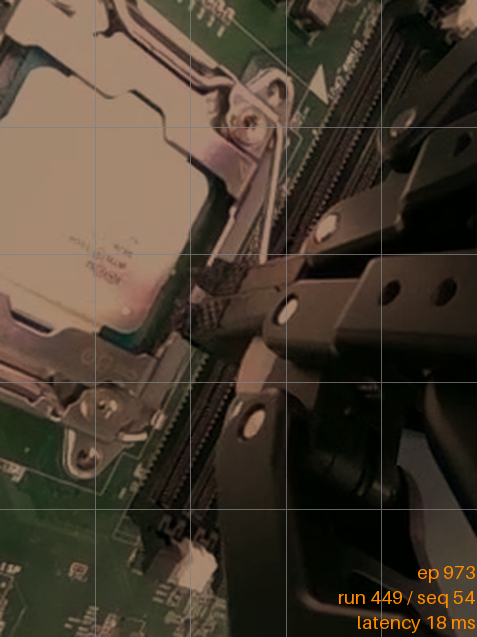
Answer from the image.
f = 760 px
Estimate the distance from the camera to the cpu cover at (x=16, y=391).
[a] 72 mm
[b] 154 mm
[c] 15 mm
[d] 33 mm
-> b
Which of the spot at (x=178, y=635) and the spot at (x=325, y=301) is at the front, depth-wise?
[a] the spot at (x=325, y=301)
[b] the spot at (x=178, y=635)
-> a
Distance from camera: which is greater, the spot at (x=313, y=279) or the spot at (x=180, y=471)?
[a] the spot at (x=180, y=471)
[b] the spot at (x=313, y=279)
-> a
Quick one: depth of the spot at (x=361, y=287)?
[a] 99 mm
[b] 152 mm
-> a
